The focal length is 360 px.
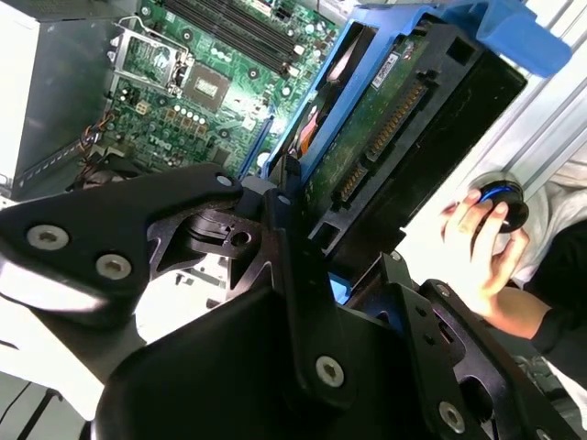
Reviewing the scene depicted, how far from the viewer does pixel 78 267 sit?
0.064m

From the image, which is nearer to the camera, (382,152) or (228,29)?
(382,152)

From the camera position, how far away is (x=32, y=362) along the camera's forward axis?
0.235 ft

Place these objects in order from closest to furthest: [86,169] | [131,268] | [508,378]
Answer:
[131,268], [508,378], [86,169]

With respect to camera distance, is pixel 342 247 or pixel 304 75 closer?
pixel 342 247

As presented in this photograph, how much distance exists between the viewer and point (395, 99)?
0.370ft

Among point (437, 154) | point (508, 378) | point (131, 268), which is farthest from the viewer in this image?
point (437, 154)

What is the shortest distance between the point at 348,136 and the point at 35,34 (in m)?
0.238

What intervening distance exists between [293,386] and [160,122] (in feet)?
1.321

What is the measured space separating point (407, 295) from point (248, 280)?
46mm

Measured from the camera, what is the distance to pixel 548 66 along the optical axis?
93 millimetres

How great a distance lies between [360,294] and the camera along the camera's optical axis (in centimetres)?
12.5

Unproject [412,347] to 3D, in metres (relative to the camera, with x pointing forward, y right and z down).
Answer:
(0.084, 0.028, 0.030)

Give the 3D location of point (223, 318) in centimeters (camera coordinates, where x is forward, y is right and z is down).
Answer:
(7.3, -1.4, 2.0)

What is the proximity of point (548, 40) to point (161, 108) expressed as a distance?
1.260 ft

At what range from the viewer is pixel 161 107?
40.2 centimetres

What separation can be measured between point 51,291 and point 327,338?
51 mm

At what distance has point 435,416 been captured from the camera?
68 millimetres

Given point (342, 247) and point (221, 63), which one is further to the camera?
point (221, 63)

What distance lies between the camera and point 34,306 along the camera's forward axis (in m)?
0.064

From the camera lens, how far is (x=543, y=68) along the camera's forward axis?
93 millimetres

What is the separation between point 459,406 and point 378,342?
2.1cm

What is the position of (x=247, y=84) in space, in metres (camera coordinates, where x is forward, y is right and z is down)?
(0.389, -0.049, -0.143)
